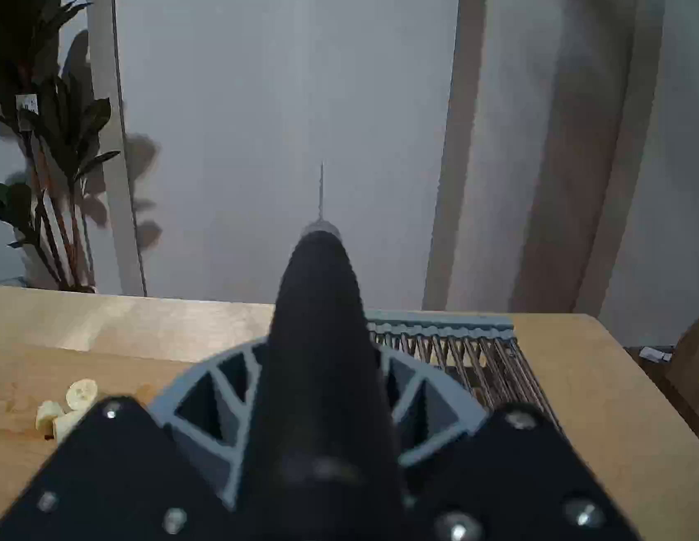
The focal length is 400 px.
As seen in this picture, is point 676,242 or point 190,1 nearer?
point 190,1

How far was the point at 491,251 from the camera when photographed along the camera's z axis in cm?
182.4

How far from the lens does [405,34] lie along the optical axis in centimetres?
125.4

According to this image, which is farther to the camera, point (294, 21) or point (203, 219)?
point (203, 219)

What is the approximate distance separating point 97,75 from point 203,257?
883 mm

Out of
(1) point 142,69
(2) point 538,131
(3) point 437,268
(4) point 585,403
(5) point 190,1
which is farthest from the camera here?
(3) point 437,268

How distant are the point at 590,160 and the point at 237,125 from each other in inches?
58.67

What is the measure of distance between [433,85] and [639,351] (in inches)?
60.51

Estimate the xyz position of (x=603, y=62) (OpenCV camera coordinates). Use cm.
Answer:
(103.7, -81.6, 146.8)

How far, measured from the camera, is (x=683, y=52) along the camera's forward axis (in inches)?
50.04

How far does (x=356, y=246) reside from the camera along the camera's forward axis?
63.23 inches

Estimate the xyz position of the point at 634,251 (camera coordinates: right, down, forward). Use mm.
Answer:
(1186, -64, 1616)

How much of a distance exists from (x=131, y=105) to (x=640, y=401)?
71.83 inches

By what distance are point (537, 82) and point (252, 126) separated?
115.6cm

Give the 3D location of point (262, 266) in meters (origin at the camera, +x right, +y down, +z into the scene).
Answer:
(-0.395, -0.010, 1.828)

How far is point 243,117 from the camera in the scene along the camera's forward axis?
1.531m

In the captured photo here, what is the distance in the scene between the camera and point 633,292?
5.587 feet

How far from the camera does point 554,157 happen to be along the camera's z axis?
164.0 centimetres

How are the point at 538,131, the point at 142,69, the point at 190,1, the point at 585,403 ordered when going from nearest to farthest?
the point at 585,403
the point at 190,1
the point at 142,69
the point at 538,131

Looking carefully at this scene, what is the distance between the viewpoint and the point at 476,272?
73.66 inches

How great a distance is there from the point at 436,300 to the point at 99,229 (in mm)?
1526

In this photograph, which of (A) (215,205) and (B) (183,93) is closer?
(B) (183,93)

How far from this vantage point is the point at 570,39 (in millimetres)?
1430
